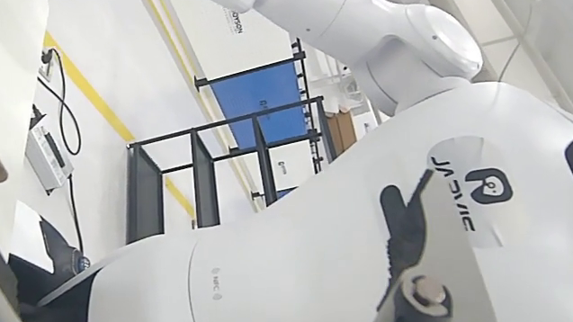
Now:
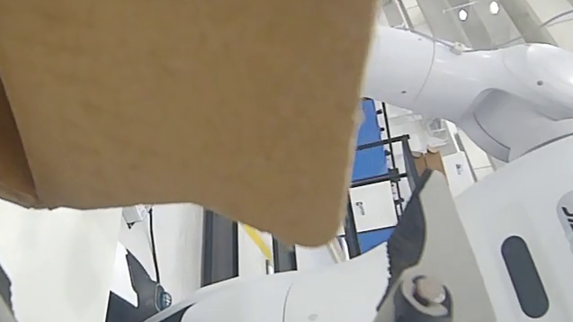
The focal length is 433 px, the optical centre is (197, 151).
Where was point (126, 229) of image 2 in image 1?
[44, 196]
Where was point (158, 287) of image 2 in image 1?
[77, 252]
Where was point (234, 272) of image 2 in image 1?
[158, 231]
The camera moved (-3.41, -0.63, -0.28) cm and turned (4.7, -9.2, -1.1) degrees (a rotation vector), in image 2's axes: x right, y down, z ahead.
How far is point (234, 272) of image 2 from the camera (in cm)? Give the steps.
Match in image 1: (158, 231)
Lens distortion: small
Corrected for the turn = (158, 231) rotated by (-4.7, 9.2, 1.1) degrees = (226, 268)
Parallax in x = 226 − 234 = -8 px, too small to triangulate
Estimated depth ≈ 227.5 cm
